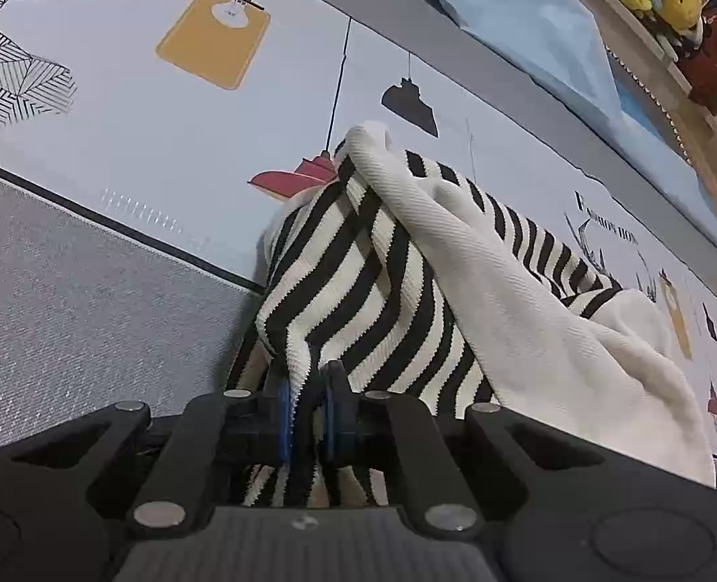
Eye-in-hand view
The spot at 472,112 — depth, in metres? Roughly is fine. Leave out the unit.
0.46
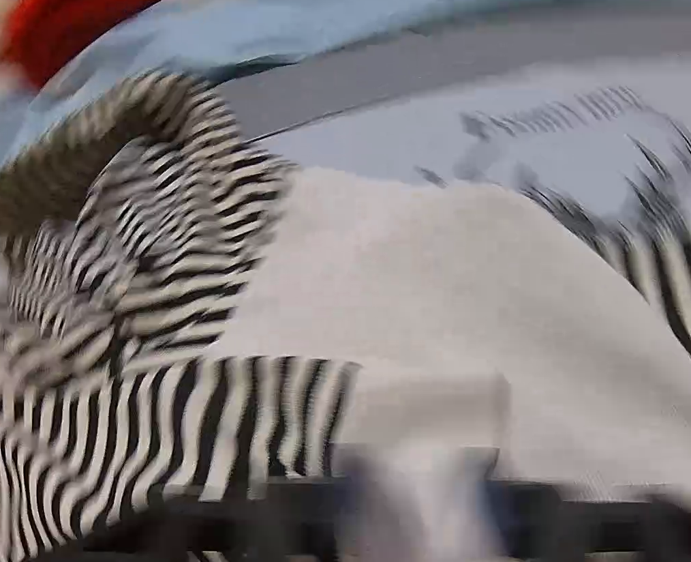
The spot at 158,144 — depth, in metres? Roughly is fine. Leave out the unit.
0.37
